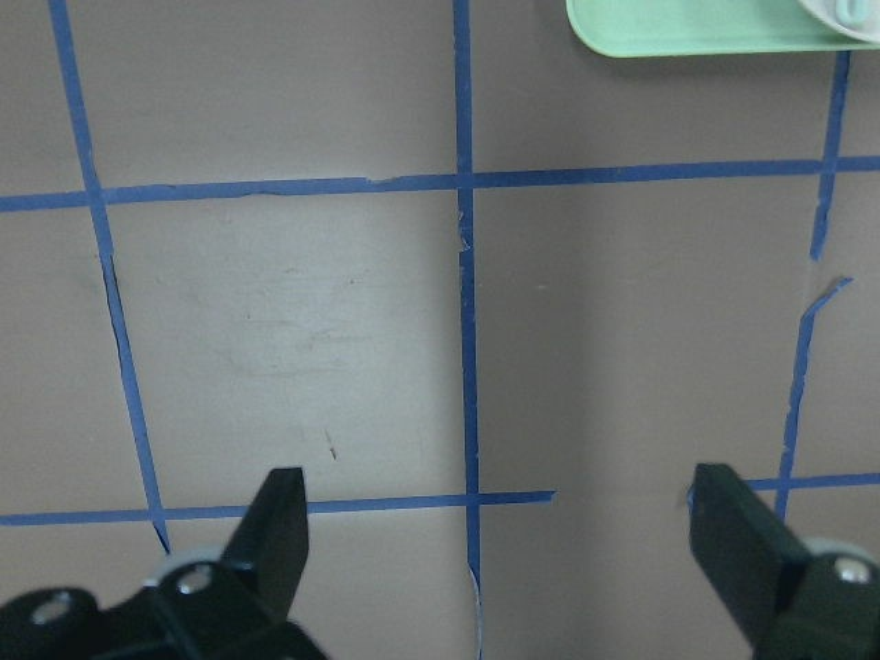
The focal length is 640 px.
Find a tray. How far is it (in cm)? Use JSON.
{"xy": [622, 28], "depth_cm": 39.5}
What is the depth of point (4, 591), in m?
0.499
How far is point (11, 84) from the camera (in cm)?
39.3
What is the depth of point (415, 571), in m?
0.505
